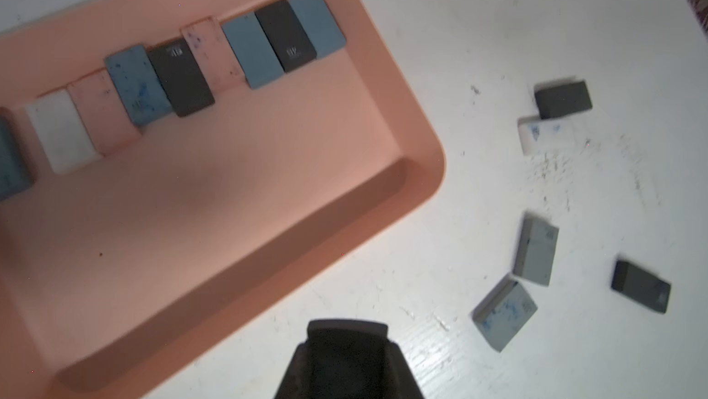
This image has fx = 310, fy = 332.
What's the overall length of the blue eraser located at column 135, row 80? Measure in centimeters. 4.7 centimeters end to end.
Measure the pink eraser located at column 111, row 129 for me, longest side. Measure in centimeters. 4.7 centimeters.
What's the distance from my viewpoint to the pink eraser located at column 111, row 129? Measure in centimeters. It's 19.0 centimeters away.
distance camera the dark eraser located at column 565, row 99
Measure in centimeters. Looks like 26.0 centimeters.
